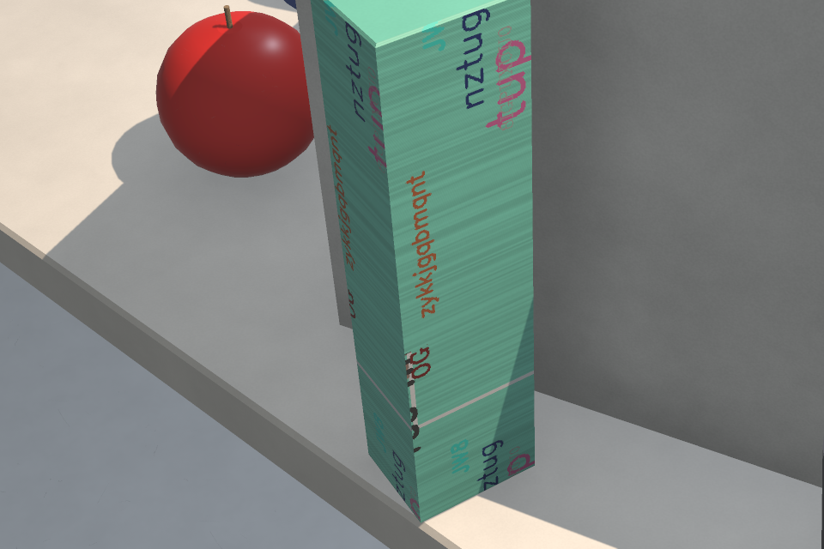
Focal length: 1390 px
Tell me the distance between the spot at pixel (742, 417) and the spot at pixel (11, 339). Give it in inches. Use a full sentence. Measured point to point, the spot at pixel (742, 417) and the spot at pixel (11, 339) are 57.7 inches apart.
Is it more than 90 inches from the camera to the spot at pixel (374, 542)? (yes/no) no
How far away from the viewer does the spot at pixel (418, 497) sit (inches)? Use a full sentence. The range from the camera to the spot at pixel (418, 497) is 18.7 inches.
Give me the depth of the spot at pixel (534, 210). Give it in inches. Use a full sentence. The spot at pixel (534, 210) sits 18.5 inches from the camera.
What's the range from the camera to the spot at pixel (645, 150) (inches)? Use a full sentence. The distance between the camera and the spot at pixel (645, 150) comes out to 16.9 inches.
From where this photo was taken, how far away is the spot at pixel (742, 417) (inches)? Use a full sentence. The camera sees the spot at pixel (742, 417) at a depth of 19.0 inches.
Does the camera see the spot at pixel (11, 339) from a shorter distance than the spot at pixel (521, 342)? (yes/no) no
